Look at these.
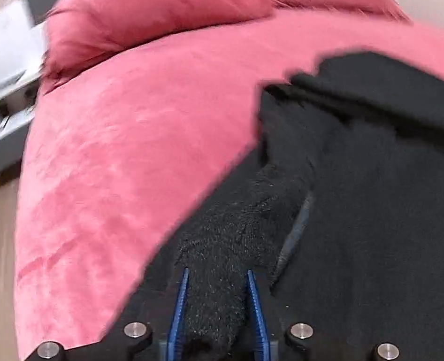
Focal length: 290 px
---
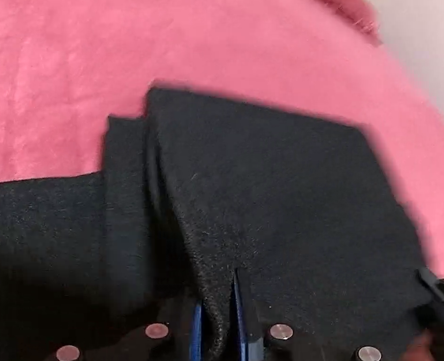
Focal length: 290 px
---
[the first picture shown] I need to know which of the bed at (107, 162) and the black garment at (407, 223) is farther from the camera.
The bed, by depth.
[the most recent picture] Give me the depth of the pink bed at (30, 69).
The pink bed at (30, 69) sits about 19 cm away.
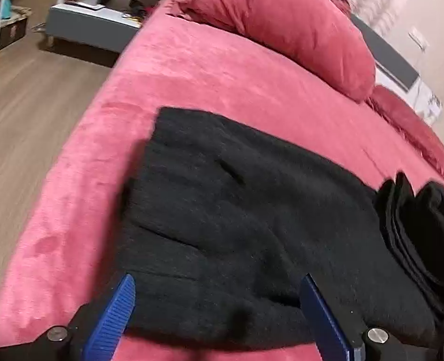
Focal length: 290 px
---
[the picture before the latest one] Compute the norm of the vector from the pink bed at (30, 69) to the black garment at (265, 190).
roughly 21 cm
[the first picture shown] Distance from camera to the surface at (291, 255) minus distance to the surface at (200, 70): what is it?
Depth difference is -35 cm.
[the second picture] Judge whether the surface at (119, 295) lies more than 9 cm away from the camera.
yes
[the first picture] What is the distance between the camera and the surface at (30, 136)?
About 52 cm from the camera.
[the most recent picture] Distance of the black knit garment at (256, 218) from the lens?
Close to 19 cm.
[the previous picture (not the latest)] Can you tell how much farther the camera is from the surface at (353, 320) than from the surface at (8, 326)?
Depth difference is 7 cm.
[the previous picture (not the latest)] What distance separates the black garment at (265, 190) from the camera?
Approximately 20 cm.
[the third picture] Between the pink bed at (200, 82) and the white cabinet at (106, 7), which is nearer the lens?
Pretty sure it's the pink bed.
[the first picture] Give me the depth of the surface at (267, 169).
I'd say 23 cm.
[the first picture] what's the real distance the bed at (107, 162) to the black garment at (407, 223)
Close to 35 cm.
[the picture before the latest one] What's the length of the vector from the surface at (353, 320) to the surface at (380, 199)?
That's roughly 13 cm.
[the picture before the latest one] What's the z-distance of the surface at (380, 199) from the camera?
26 cm or so.
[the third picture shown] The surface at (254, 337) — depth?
Depth: 14 cm.
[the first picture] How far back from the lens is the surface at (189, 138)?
The surface at (189, 138) sits about 37 cm away.
